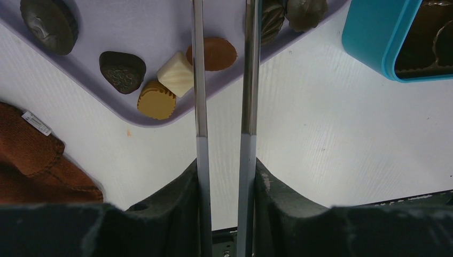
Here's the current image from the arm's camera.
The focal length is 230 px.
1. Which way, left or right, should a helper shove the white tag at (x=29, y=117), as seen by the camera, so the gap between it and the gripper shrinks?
right
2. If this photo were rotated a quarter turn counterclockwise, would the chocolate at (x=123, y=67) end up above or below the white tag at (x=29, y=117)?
above
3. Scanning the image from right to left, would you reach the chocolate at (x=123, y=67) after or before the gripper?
after
